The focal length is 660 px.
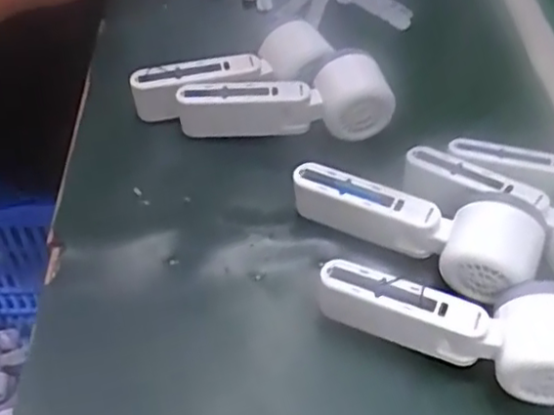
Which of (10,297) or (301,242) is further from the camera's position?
(10,297)

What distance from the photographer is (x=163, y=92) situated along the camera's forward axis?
0.501 meters

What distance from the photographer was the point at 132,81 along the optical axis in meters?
0.492

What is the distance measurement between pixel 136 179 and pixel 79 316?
0.117 meters

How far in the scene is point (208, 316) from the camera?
1.367ft

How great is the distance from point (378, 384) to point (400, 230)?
0.099m

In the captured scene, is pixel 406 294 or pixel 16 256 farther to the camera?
pixel 16 256

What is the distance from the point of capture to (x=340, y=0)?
2.062 feet

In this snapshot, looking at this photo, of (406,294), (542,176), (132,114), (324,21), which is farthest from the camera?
(324,21)

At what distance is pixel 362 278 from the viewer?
15.62 inches

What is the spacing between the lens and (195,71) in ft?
1.623

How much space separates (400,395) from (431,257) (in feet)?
0.316

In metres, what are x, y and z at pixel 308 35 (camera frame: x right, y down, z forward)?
(0.024, -0.134, 0.508)

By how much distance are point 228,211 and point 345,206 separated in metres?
0.092

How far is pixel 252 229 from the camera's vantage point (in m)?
0.472

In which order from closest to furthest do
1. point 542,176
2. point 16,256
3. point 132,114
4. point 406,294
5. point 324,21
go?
point 406,294 → point 542,176 → point 132,114 → point 324,21 → point 16,256

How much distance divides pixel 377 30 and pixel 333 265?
314mm

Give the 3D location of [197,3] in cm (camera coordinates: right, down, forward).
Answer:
(-7.3, -18.9, 60.5)

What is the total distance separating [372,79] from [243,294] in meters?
0.198

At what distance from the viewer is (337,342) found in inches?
16.19

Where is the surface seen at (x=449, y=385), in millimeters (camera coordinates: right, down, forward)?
(105, 107, 395)

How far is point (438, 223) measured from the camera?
1.365 ft

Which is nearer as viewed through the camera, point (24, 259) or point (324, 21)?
point (324, 21)
